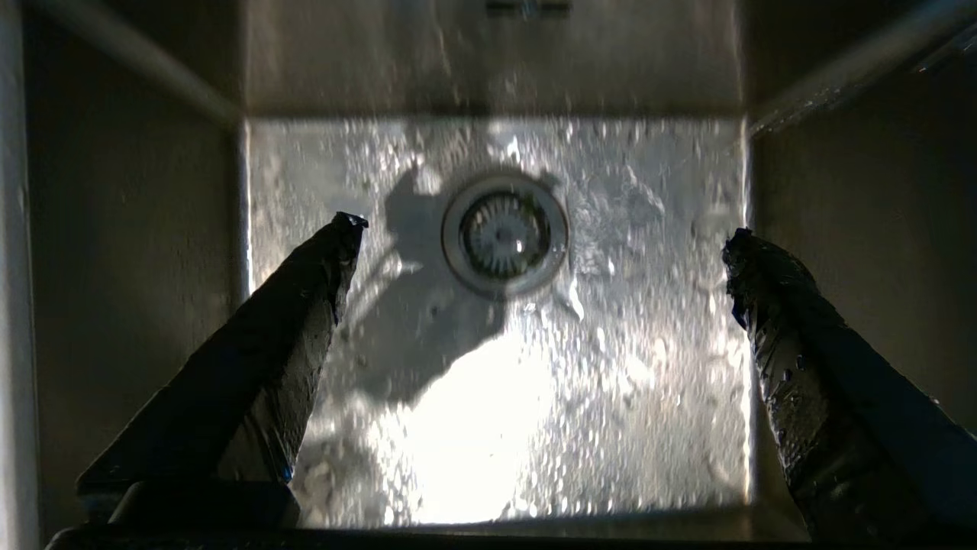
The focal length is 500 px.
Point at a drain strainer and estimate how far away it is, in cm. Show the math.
Location: (504, 230)
Edge pixels: (448, 262), (559, 207)
Size in the image = √((559 - 448)² + (262 - 207)²) = 124 px
Actual size ≈ 11.5 cm
Distance = focal length · actual size / size in the image = 500 · 11.5 / 124 = 46.4 cm
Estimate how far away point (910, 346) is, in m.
0.315
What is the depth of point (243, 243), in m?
0.455
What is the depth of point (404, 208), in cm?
46.2
